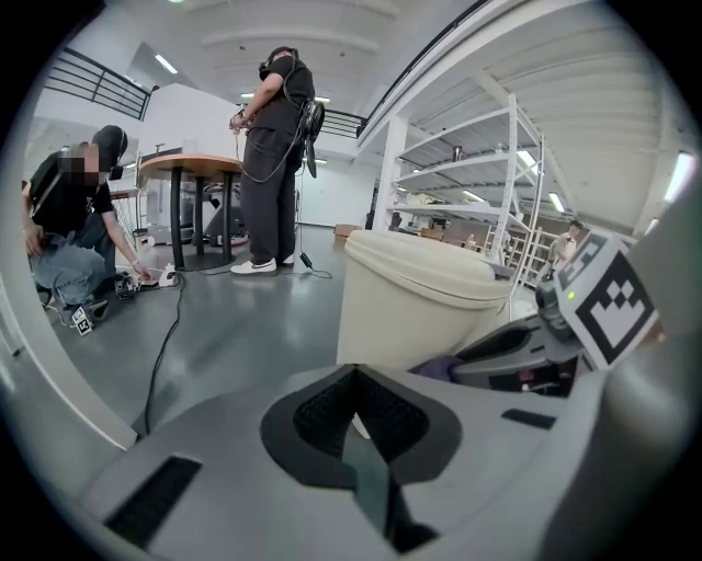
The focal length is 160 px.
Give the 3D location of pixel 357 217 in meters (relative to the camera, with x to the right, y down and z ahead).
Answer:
(0.186, -2.418, 5.862)

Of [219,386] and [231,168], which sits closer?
[219,386]

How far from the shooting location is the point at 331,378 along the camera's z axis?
90 mm

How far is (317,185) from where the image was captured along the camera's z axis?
5104 mm

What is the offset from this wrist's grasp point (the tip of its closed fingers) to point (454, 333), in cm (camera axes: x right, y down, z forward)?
(10.7, 0.4, 5.4)

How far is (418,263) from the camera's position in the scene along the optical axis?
16.2 cm

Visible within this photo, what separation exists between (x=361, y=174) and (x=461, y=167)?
4.974m

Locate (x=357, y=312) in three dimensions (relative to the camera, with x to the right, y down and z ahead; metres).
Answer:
(0.009, 0.052, 0.283)

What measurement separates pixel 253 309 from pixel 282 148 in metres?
0.934

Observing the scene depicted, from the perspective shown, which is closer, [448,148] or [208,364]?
[208,364]

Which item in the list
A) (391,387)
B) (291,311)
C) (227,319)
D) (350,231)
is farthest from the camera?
(350,231)

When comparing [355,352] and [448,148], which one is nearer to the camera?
[355,352]

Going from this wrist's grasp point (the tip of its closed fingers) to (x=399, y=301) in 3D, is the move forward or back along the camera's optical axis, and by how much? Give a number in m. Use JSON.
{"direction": "forward", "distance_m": 0.081}

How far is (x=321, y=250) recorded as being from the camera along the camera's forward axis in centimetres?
209.0

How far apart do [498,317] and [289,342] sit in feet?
5.643

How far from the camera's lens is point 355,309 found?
0.941ft

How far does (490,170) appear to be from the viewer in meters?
1.040

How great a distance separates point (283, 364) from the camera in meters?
0.462

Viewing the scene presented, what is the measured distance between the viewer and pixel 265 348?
0.501 m

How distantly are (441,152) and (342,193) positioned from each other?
13.911 feet

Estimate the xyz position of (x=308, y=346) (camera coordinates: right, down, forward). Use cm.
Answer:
(-15.3, 22.7, 55.5)

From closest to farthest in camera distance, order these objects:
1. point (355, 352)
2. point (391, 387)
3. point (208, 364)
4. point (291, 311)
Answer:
point (391, 387)
point (355, 352)
point (208, 364)
point (291, 311)

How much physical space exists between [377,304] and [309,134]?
123.3 centimetres

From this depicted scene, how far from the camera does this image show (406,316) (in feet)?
0.613

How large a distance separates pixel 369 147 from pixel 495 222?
3.650 metres

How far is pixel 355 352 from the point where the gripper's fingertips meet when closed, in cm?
20.4

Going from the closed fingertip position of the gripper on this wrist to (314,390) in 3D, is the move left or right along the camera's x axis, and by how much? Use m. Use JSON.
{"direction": "left", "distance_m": 0.027}
